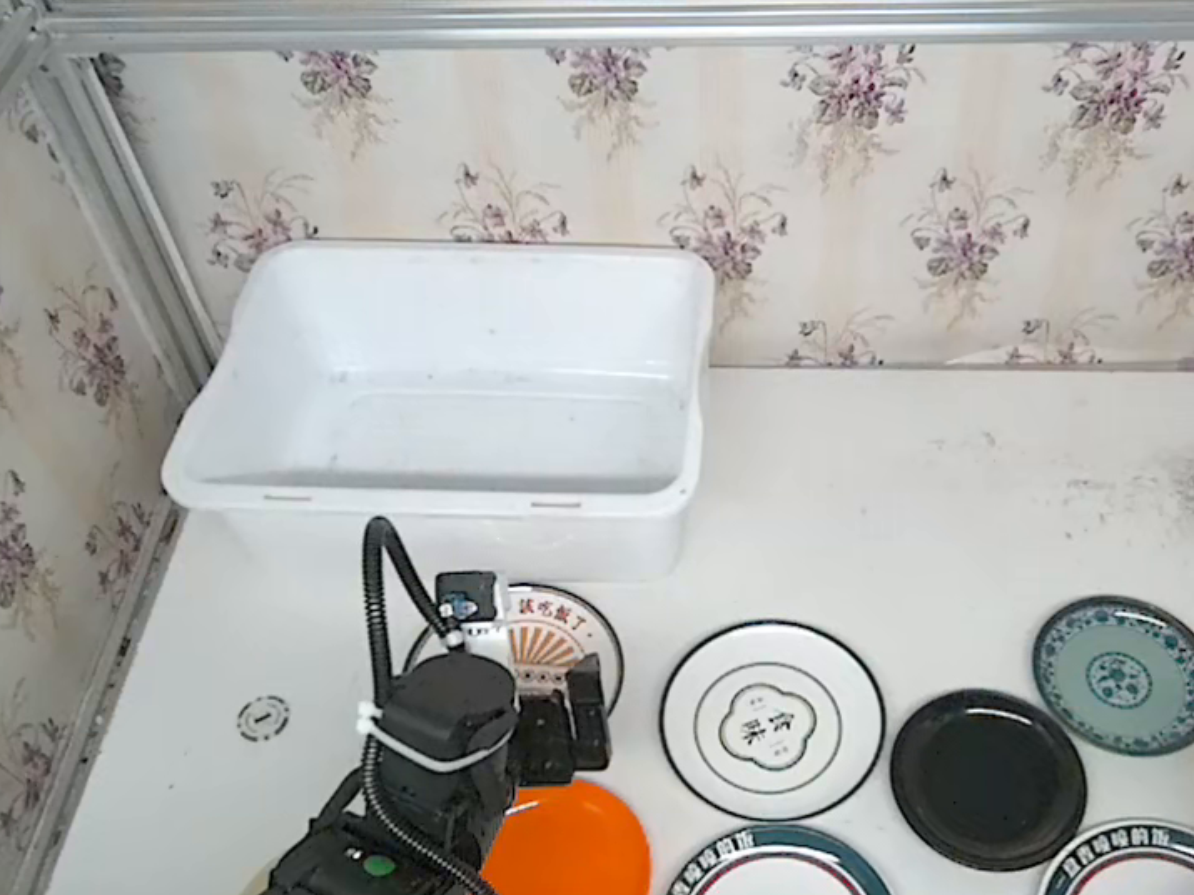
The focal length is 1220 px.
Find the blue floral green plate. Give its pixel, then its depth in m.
(1131, 678), 1.011 m
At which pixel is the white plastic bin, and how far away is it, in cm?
(525, 413), 119.8 cm
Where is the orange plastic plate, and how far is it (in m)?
(565, 855), 0.899 m
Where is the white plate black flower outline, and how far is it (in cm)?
(774, 720), 97.5 cm
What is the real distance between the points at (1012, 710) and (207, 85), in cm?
87.8
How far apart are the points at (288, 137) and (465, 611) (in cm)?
60.4
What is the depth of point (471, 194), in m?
1.157
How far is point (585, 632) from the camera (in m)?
1.025
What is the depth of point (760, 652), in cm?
101.0
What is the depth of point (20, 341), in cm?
97.4
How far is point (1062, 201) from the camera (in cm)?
116.2
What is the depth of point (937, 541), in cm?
111.9
